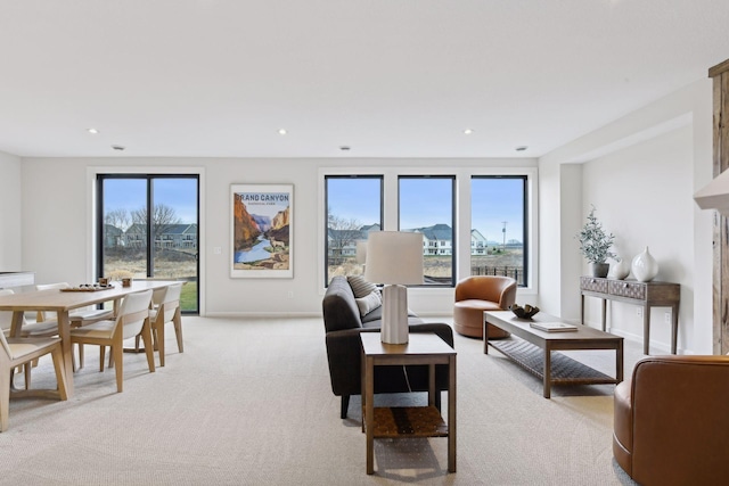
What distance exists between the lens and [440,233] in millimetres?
6898

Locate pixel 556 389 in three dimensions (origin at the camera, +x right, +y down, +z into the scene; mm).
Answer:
(1544, 1182, 3365)

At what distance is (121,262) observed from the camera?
674cm

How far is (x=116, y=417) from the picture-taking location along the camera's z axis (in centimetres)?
279

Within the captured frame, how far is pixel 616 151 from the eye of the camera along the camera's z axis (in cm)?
533

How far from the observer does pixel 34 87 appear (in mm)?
3695

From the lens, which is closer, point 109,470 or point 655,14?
point 109,470

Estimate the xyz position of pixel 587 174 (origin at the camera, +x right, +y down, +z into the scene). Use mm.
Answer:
(3171, -973, 5957)

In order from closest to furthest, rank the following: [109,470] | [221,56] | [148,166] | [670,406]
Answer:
[670,406]
[109,470]
[221,56]
[148,166]

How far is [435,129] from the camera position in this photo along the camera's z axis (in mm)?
5051

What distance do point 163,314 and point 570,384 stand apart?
3625 millimetres

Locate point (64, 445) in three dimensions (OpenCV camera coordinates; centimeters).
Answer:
(-172, 116, 240)

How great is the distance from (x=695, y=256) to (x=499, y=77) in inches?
89.9

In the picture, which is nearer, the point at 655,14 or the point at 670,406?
the point at 670,406

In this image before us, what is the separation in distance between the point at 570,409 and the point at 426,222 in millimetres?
4218

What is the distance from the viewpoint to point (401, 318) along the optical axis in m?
2.42

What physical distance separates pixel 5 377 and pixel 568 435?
11.6ft

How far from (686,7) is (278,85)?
9.61 ft

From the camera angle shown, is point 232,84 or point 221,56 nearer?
point 221,56

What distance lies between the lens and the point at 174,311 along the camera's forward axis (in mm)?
4383

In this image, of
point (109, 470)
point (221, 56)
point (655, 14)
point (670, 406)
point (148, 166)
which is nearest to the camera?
point (670, 406)

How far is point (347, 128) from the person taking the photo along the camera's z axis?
4996 mm

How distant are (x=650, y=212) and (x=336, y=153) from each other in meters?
4.12
